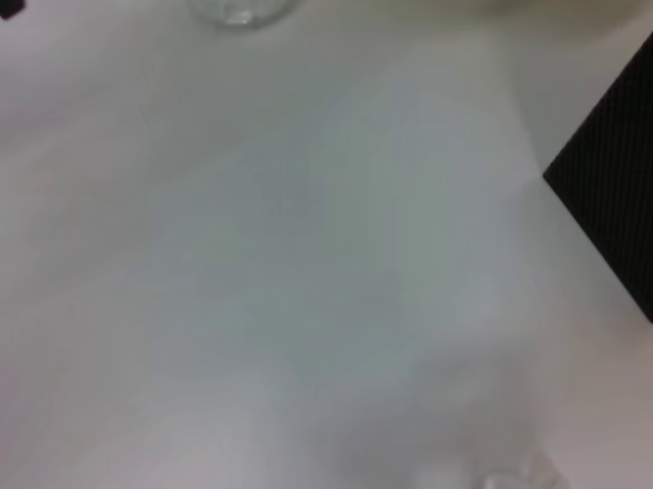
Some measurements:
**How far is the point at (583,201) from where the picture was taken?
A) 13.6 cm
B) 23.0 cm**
B) 23.0 cm

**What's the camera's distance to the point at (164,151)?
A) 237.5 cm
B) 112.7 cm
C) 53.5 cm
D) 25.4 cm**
D) 25.4 cm

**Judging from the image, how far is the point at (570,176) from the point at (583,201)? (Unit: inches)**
0.4 in

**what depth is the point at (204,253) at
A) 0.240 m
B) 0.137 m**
A) 0.240 m

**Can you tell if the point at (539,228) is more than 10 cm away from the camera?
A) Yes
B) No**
A) Yes

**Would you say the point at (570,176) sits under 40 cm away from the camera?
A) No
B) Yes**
B) Yes

